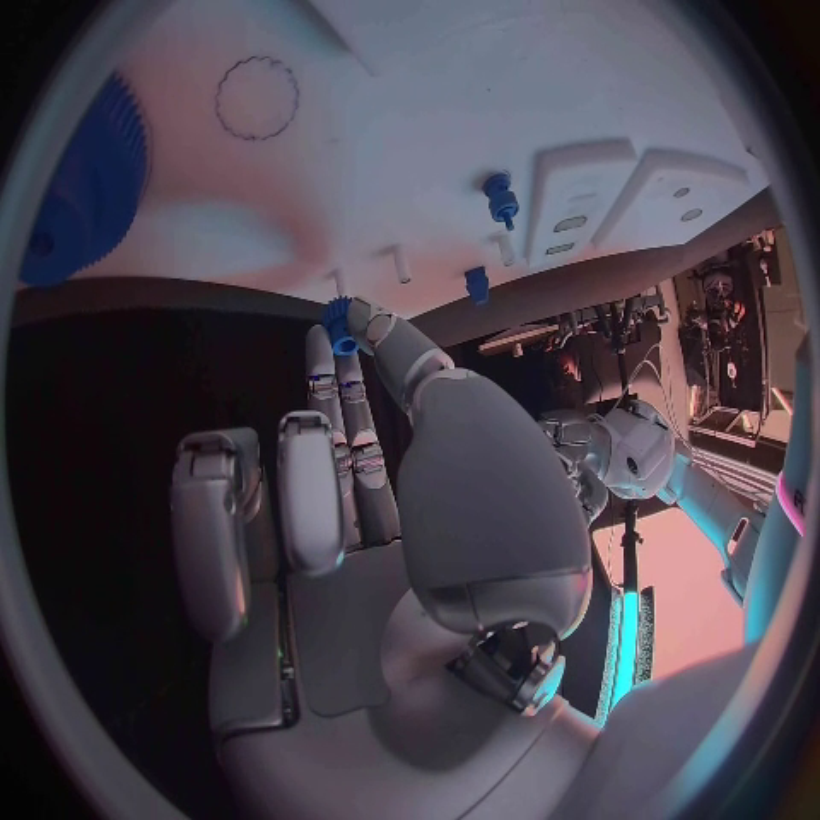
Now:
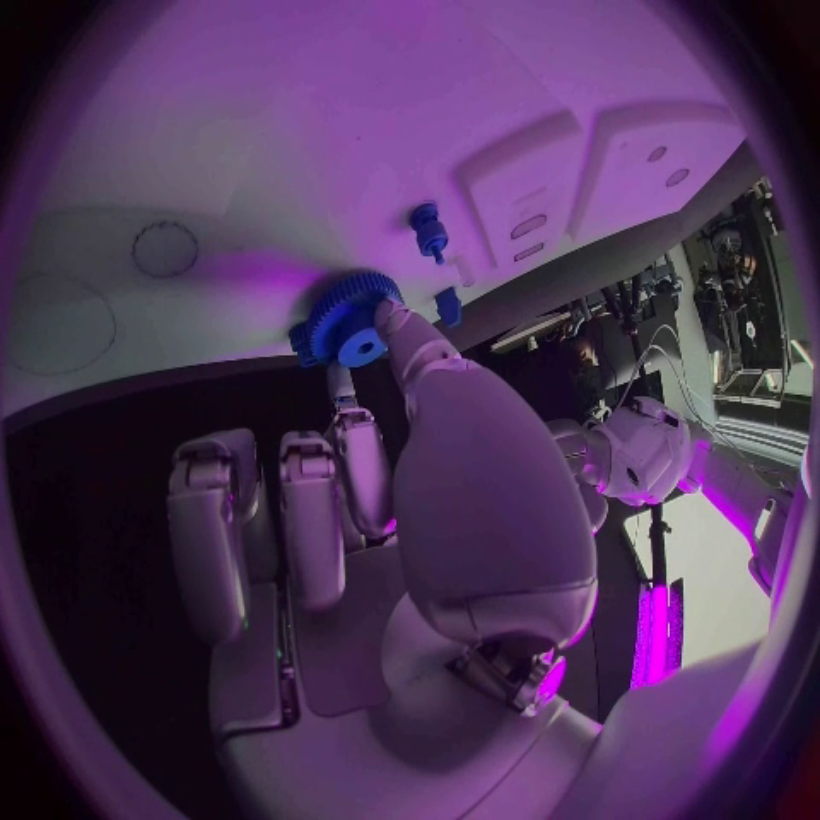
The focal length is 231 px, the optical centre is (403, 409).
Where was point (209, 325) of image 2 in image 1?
[254, 230]
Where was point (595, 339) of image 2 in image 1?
[580, 354]
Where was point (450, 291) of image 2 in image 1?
[480, 270]
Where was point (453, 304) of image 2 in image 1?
[483, 284]
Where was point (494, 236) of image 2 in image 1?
[542, 225]
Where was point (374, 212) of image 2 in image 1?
[464, 165]
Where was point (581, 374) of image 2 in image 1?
[563, 387]
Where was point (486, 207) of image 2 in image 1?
[548, 195]
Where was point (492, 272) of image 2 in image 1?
[524, 260]
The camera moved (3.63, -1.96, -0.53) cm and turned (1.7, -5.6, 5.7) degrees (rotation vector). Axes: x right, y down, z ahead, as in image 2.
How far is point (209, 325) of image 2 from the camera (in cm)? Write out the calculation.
Match in image 1: (254, 230)
Lens distortion: too large to triangulate
Estimated depth: about 9.0 cm
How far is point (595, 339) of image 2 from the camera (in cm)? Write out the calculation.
Match in image 1: (580, 354)
Lens distortion: too large to triangulate
Estimated depth: about 117.6 cm
